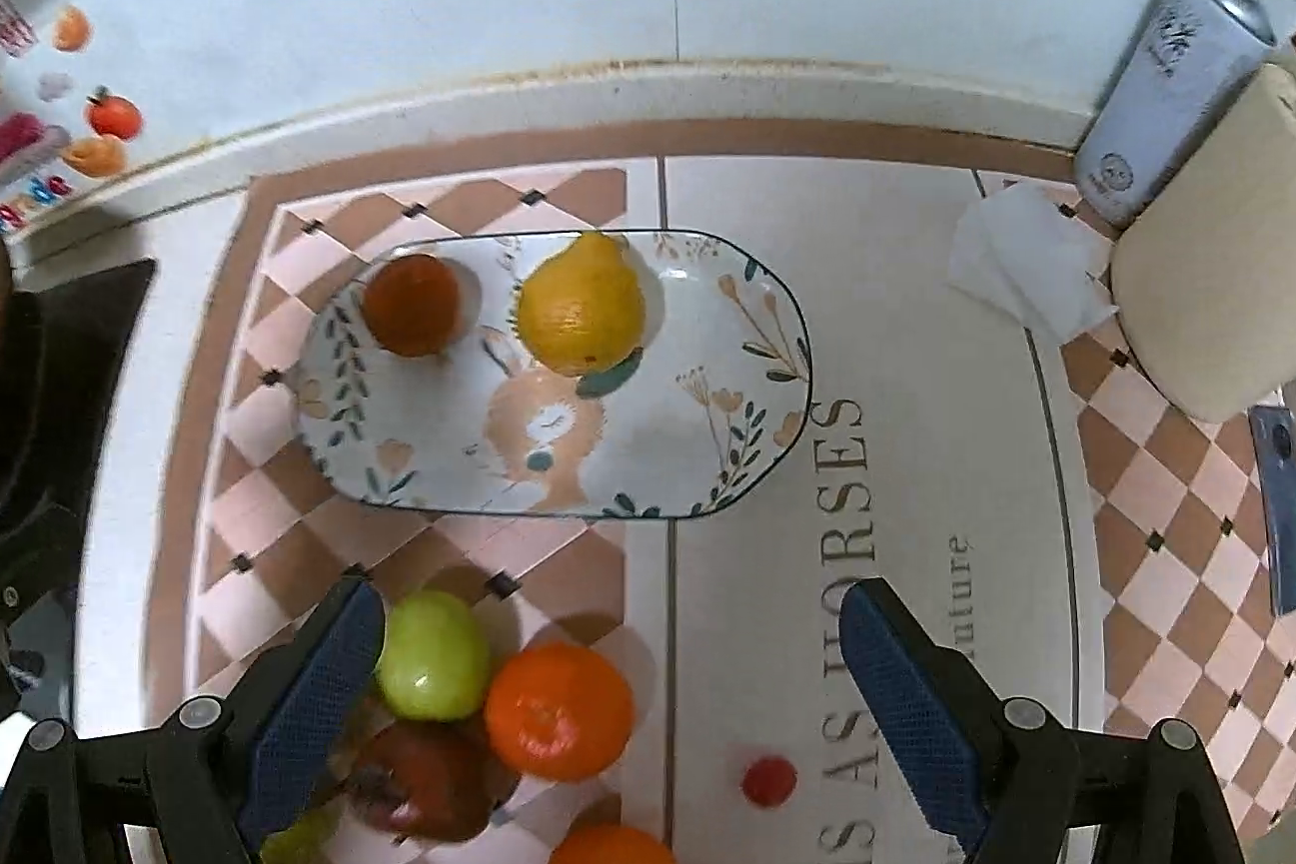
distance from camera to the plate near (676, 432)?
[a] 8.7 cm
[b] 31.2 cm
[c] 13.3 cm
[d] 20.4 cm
b
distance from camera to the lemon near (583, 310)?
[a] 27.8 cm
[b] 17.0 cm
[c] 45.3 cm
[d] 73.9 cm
a
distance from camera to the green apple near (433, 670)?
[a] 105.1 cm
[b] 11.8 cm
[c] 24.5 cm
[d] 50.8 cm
c
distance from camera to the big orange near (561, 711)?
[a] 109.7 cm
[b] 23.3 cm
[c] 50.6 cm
b
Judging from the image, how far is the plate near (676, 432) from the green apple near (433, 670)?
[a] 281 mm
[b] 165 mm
b
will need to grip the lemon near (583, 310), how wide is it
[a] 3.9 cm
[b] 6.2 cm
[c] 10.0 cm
b
